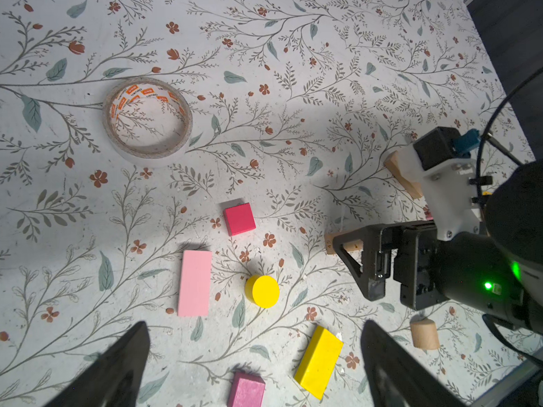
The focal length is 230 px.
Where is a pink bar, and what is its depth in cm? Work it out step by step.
Position in the image: (194, 283)
Edges: (179, 282), (210, 284)
Size in the image = √((210 - 179)² + (284 - 282)²) = 31 px
Actual size ≈ 3.0 cm
Depth = focal length · actual size / size in the image = 230 · 3.0 / 31 = 22.3 cm
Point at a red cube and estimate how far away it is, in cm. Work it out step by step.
Position in the image: (239, 218)
Edges: (226, 223), (253, 215)
Size in the image = √((253 - 226)² + (223 - 215)²) = 28 px
Actual size ≈ 3.2 cm
Depth = focal length · actual size / size in the image = 230 · 3.2 / 28 = 26.3 cm
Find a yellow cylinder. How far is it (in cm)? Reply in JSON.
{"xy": [263, 291], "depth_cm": 23.9}
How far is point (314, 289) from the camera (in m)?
0.289
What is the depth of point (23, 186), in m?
0.224
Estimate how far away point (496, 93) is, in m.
0.519
